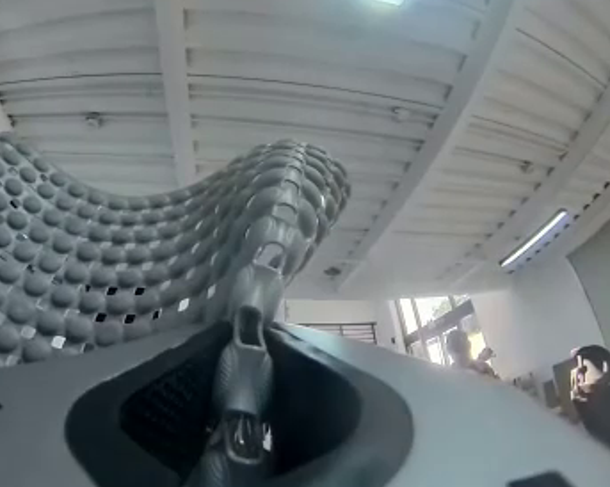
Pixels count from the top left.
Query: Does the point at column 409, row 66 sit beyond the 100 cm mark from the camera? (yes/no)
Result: yes
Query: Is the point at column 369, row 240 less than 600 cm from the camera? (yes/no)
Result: yes
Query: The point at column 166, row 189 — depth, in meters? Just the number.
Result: 2.205
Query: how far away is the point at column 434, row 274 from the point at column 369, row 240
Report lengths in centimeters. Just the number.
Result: 198.0
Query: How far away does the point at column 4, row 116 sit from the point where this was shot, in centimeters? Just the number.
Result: 119.1
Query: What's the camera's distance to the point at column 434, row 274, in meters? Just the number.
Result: 4.307
